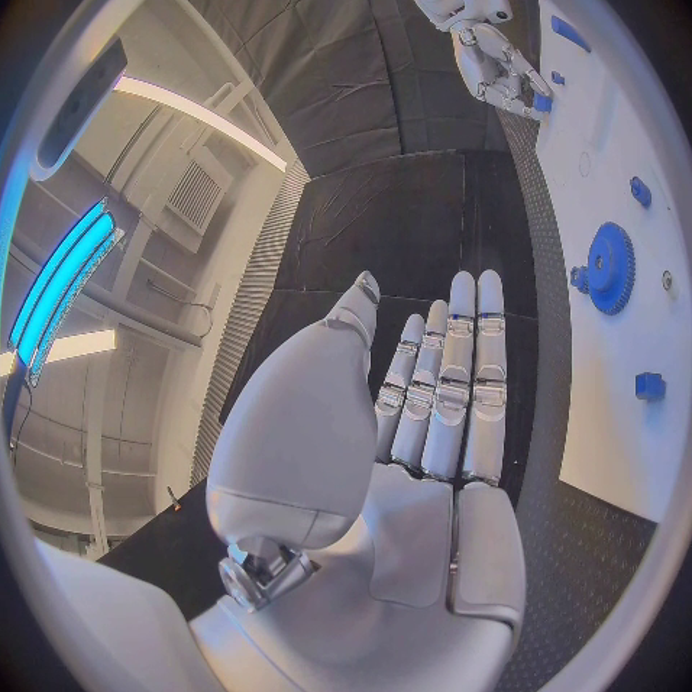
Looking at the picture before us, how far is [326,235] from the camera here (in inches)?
40.35

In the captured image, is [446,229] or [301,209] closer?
[446,229]

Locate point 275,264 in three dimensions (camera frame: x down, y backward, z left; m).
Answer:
(-0.436, -1.241, 0.468)

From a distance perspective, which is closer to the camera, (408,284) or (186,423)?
(408,284)

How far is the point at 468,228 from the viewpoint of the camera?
64.4 cm

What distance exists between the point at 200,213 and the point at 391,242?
191.9 cm

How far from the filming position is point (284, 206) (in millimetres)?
1421

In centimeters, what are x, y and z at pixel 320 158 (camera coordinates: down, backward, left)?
(-97.6, -107.4, 16.8)

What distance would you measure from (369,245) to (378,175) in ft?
1.303

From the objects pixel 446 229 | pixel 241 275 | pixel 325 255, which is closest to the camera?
pixel 446 229

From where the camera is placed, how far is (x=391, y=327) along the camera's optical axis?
0.725m

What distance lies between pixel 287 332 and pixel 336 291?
301 millimetres

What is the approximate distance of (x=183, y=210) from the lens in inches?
53.40

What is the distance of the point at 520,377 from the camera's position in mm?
484

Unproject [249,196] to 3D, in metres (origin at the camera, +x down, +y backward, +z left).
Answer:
(-1.297, -1.782, 1.044)

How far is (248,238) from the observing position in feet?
5.009

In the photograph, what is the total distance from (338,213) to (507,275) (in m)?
0.869

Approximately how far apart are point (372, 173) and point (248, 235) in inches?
46.05

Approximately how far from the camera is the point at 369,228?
88.5cm

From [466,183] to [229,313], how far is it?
1.620m

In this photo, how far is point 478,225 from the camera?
625 mm

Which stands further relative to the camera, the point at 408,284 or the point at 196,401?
the point at 196,401

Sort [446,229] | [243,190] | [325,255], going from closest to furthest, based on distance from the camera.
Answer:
1. [446,229]
2. [325,255]
3. [243,190]
